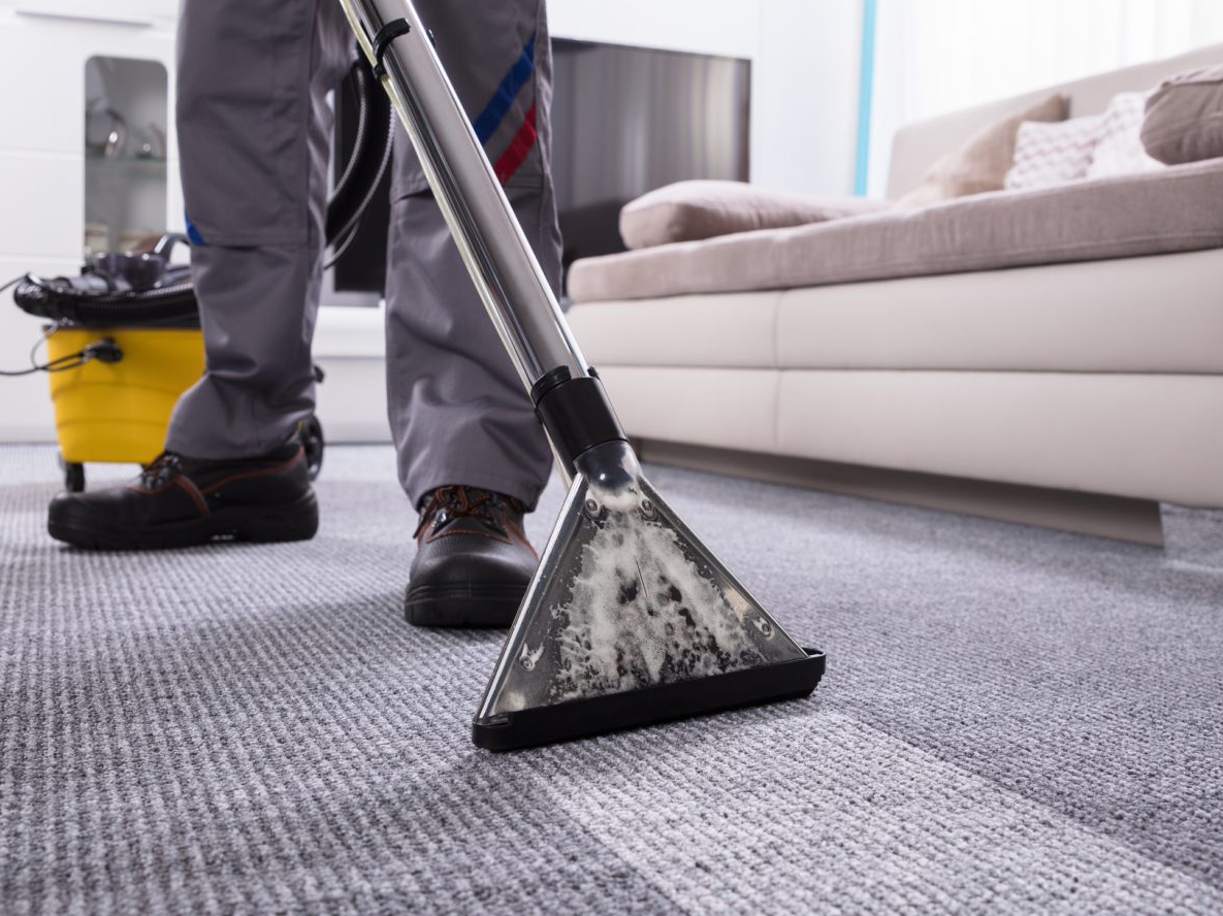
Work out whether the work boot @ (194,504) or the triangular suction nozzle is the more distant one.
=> the work boot
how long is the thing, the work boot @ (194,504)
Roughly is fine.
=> 0.3 m
